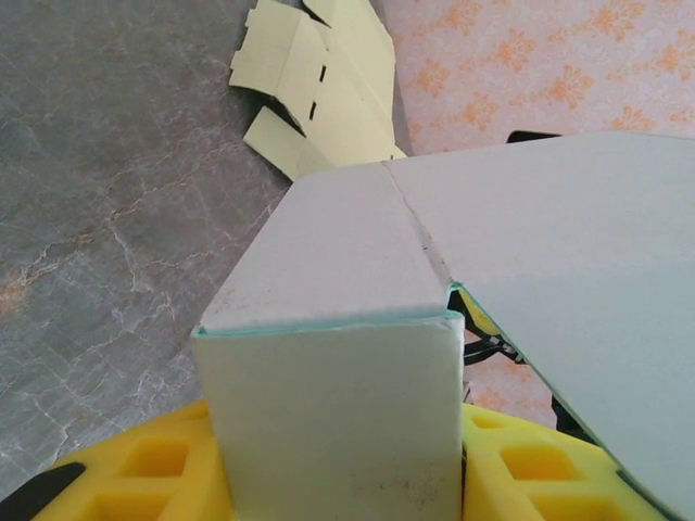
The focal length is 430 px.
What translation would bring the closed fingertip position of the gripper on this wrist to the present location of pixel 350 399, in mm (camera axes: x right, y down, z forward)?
(0, -15, -34)

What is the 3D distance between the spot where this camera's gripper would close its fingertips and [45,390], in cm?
19.0

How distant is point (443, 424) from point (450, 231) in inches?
1.40

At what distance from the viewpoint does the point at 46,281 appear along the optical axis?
0.21m

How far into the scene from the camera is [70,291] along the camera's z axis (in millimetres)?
224

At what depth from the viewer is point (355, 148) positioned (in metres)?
0.44

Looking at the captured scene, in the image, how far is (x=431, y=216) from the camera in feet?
0.29

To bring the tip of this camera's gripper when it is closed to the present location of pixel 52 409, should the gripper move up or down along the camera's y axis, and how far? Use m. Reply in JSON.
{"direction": "down", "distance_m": 0.039}

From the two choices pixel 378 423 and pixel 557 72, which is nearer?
pixel 378 423

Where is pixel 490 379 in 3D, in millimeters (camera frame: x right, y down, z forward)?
(260, 207, 746)

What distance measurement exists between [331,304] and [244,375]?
16 mm

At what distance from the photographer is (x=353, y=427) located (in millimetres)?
61

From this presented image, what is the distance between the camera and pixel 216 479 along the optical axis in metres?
0.06

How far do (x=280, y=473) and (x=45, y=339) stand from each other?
0.660 ft

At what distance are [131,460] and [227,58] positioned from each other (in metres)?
0.34

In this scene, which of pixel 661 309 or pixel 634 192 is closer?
pixel 661 309

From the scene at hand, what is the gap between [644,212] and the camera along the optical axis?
0.08m

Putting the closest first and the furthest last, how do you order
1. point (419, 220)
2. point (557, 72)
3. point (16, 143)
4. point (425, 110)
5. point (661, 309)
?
point (661, 309) < point (419, 220) < point (16, 143) < point (557, 72) < point (425, 110)

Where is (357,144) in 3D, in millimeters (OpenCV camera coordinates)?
(16, -121, 443)

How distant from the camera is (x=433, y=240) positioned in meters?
0.08

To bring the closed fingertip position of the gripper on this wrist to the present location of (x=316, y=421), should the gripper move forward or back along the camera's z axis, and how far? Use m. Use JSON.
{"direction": "back", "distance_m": 0.032}

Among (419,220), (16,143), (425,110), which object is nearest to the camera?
(419,220)

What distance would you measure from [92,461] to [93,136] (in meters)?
0.23

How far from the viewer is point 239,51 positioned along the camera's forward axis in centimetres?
34.5

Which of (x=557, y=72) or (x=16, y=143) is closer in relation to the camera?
(x=16, y=143)

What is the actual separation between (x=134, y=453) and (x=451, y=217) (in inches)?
2.78

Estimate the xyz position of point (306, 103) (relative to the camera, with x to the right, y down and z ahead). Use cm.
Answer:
(-3.1, -13.8, 37.3)
